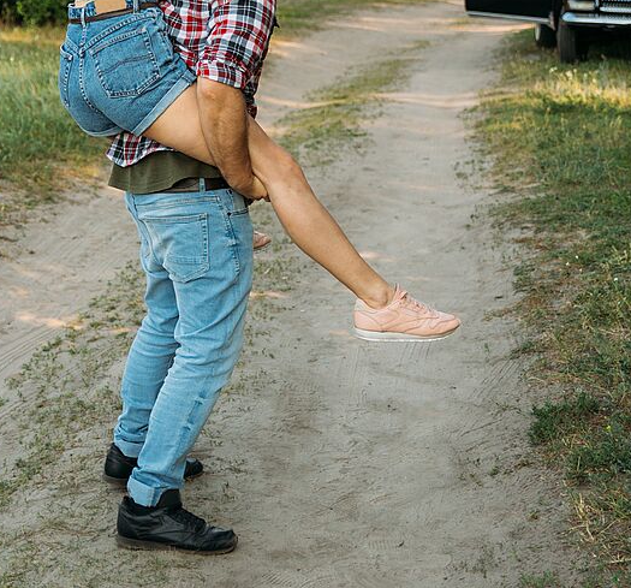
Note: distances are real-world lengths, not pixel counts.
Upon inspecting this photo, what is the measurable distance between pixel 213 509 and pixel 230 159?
1.44 meters

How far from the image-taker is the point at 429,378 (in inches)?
196

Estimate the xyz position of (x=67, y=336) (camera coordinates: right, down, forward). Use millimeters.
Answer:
(-1276, 217, 5696)

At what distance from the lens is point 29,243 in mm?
7072

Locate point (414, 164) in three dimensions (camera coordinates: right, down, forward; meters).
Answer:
(0.82, -1.09, 9.19)

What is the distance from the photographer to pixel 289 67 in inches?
581

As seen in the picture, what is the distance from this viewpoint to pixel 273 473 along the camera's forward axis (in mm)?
4182

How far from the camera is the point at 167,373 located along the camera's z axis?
12.2 feet

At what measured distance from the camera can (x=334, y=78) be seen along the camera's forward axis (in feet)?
47.1

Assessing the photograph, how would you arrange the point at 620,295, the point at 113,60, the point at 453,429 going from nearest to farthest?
the point at 113,60
the point at 453,429
the point at 620,295

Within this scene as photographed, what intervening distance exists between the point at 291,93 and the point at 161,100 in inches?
404

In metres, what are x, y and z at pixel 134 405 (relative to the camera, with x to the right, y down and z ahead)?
(-0.63, 0.39, 3.85)

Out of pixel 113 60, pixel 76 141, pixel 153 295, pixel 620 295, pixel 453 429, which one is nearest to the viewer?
pixel 113 60

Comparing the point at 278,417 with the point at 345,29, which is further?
the point at 345,29

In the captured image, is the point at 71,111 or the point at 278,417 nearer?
the point at 71,111

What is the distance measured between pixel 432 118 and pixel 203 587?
817cm

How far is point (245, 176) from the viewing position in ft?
10.3

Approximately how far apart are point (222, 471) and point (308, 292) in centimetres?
213

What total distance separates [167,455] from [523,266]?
3280mm

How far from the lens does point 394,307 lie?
10.9 ft

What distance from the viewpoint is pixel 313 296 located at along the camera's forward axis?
6130 millimetres

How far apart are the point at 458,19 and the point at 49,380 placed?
18.1 meters

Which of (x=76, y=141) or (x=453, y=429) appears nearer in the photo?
(x=453, y=429)
